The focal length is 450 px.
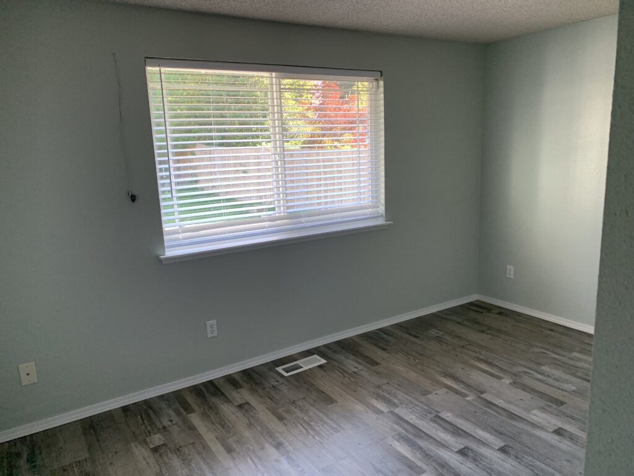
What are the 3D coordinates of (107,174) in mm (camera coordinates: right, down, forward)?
(-1177, -356, 2516)

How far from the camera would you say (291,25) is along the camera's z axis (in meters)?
2.97

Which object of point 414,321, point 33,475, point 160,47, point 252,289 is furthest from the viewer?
point 414,321

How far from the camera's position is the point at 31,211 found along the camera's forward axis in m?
2.35

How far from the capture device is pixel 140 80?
8.33 feet

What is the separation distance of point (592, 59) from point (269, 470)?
3407 mm

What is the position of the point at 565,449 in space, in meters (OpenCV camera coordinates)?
(1.19, 1.01, 2.15)

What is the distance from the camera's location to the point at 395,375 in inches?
116

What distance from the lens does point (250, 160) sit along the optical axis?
3008 millimetres

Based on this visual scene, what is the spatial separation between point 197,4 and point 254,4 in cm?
31

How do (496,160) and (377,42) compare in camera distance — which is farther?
(496,160)

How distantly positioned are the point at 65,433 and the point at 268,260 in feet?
5.02

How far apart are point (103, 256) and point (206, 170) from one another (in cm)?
80

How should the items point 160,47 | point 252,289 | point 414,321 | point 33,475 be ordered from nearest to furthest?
point 33,475 < point 160,47 < point 252,289 < point 414,321

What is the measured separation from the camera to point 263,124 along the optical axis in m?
3.03

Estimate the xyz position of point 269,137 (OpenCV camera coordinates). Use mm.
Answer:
(-324, -684, 3064)

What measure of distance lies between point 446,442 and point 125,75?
2.59 m

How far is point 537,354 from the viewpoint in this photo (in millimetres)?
3150

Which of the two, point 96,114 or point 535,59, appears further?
point 535,59

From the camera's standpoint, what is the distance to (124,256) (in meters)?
2.62

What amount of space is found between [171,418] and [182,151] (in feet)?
5.17

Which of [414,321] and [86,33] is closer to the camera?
[86,33]

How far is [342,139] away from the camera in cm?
339
